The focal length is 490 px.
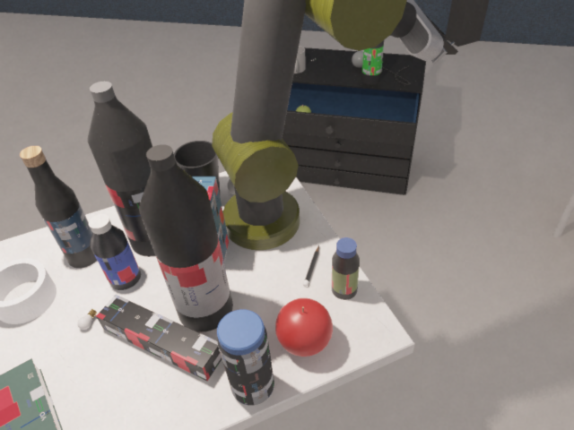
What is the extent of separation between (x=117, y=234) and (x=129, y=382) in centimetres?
22.0

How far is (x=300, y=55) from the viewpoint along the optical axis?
6.581 feet

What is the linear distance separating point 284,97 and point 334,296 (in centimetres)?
32.1

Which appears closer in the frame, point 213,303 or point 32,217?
point 213,303

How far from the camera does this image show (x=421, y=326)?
5.849 feet

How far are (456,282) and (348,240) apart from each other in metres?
1.33

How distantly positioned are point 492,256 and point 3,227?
2164 millimetres

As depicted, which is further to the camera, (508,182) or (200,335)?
(508,182)

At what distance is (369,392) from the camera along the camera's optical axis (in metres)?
1.62

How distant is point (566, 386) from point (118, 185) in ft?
5.12

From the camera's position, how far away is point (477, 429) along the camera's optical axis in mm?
1516

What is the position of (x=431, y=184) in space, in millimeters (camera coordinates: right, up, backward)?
(685, 146, -2324)

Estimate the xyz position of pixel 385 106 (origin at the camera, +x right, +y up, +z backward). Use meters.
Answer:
(0.406, 0.450, -2.031)

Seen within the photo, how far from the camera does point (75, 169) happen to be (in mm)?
2549

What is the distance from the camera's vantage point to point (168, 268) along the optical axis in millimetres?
651

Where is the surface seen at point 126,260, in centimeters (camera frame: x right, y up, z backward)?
(-25.6, -7.2, -78.5)

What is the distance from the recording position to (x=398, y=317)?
1815mm

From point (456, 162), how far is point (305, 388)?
1988mm

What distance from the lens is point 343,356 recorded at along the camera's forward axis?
711 millimetres

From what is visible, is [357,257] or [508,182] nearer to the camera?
[357,257]

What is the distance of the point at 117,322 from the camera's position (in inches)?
28.67
